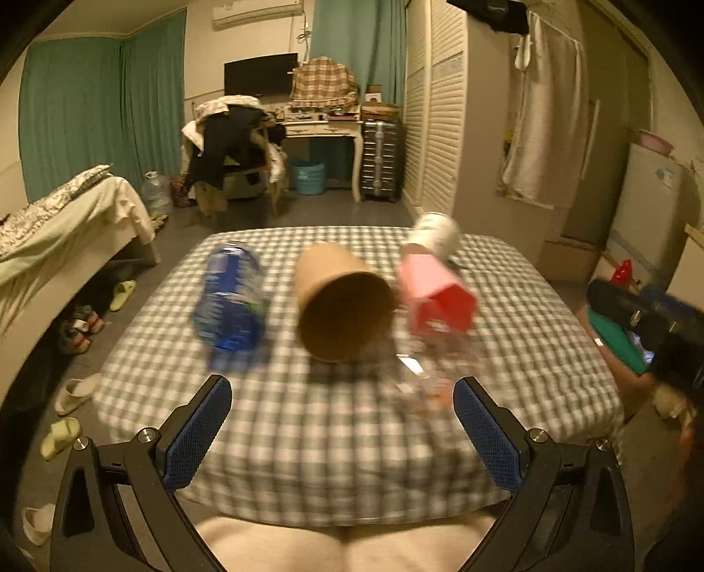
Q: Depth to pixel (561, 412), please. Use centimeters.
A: 16.9 centimeters
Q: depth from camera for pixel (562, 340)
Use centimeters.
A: 23.7 centimeters
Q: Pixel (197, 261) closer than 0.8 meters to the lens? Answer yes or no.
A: yes
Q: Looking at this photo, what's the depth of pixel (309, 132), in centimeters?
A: 179.7 centimeters
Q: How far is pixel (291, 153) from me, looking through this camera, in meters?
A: 2.231 meters
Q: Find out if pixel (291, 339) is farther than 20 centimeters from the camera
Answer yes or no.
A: yes
